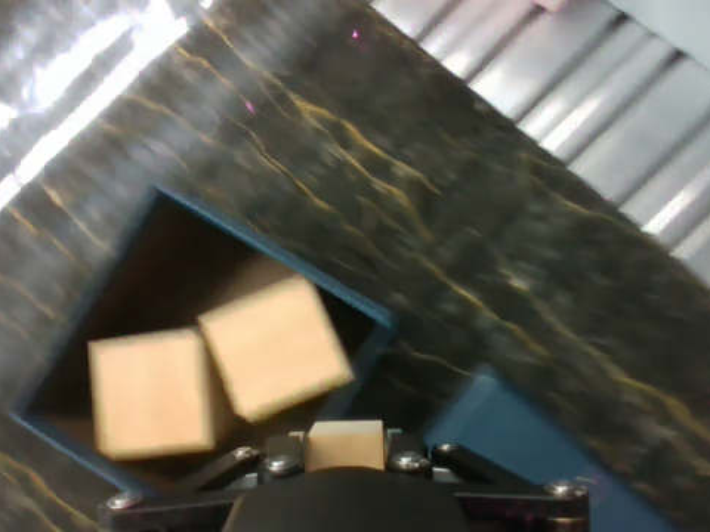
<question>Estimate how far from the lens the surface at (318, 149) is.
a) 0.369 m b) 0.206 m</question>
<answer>a</answer>
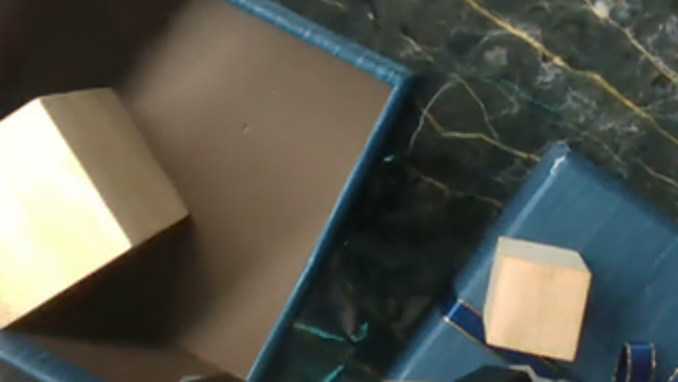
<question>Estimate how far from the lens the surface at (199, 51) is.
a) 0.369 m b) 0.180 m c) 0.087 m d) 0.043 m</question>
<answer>a</answer>
